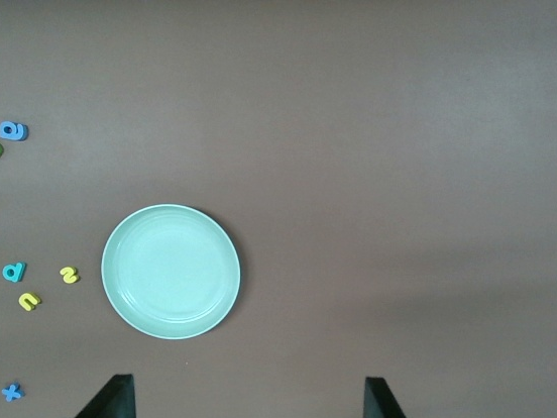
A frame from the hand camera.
The fingertips would come level with the green plate seen at column 172, row 272 after a forward move of 41.6 cm.
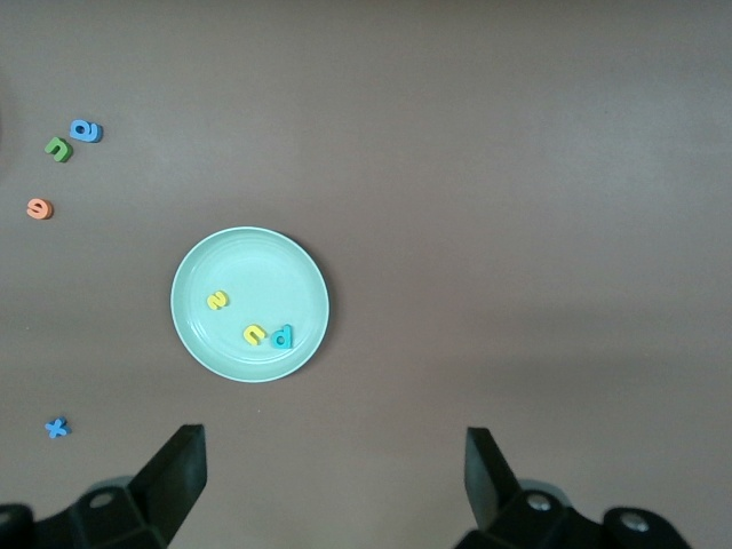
The fingertips would come level with the green plate seen at column 235, row 257 after a forward move of 40.8 cm.
